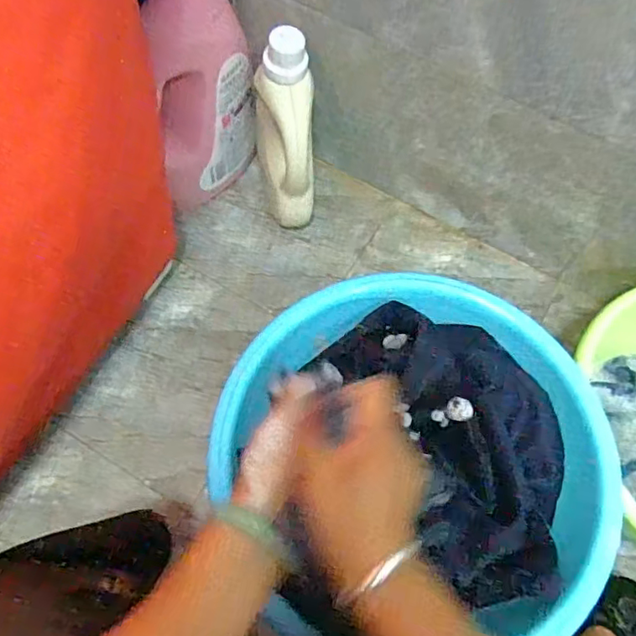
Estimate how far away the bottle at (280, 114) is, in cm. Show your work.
Edge pixels: (284, 24), (283, 227)
Actual size ≈ 29.5 cm
Apparent size = √((284 - 283)² + (227 - 24)²) = 203 px
Focal length ≈ 560 px
Distance = focal length × actual size / apparent size = 560 × 29.5 / 203 = 81.4 cm
